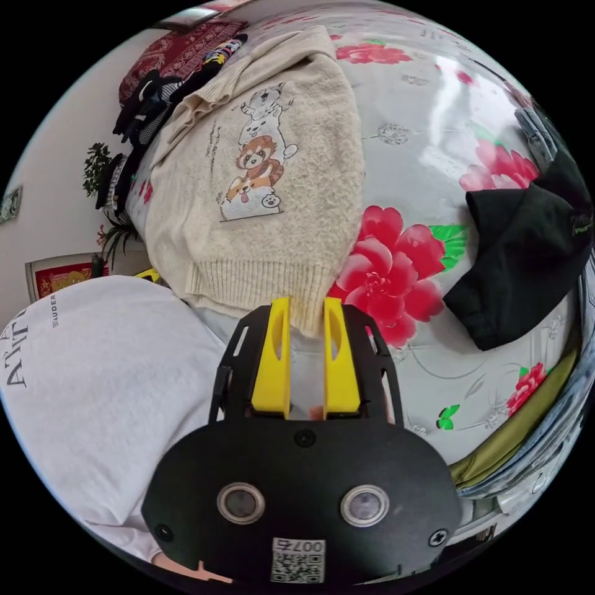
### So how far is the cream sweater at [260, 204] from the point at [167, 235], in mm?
269 mm.

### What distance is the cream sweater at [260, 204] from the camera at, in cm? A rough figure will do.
20 cm.

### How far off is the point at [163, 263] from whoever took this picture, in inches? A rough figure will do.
13 in.

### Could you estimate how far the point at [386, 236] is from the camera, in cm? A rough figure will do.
15 cm.

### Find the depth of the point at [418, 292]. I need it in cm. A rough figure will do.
15 cm.

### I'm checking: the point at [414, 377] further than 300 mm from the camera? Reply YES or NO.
NO.

